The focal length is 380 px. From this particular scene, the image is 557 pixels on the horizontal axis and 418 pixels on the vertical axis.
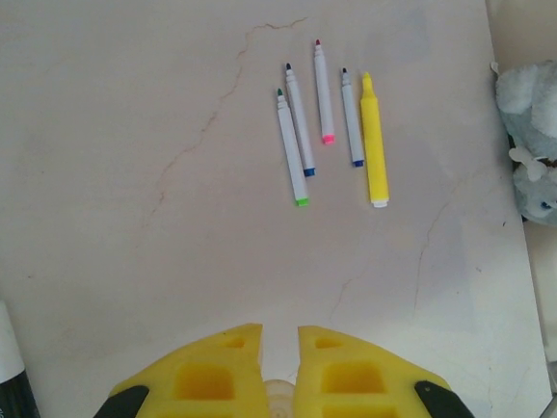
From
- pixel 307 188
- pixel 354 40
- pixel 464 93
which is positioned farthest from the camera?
pixel 464 93

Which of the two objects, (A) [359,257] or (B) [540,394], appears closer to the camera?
(A) [359,257]

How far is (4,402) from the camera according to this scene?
0.15m

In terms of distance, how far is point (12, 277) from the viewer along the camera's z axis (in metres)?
0.17

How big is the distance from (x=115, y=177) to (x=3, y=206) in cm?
5.2

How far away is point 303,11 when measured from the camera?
1.014 ft

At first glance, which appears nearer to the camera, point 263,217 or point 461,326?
point 263,217

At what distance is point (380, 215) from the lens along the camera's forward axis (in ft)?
1.13

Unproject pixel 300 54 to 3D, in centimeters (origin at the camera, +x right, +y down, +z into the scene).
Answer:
(1.7, -12.4, 30.1)

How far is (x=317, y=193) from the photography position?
297 mm

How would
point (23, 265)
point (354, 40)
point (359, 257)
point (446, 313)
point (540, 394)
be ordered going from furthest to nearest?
point (540, 394) > point (446, 313) > point (354, 40) > point (359, 257) > point (23, 265)

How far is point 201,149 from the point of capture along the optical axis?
0.777 feet

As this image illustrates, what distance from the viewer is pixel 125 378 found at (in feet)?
0.64

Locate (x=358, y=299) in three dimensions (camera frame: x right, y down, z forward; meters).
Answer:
(0.066, 0.074, 0.314)

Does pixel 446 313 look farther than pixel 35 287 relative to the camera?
Yes

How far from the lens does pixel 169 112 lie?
0.739 ft

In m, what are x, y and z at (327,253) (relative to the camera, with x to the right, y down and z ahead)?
(0.038, 0.035, 0.296)

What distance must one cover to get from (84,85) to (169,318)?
13.4cm

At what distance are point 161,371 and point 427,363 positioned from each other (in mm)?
361

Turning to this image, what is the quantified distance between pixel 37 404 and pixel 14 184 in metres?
0.10

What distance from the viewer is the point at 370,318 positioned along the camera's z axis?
0.32 m

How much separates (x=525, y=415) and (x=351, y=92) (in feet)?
1.59

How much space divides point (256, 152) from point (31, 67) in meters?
0.14
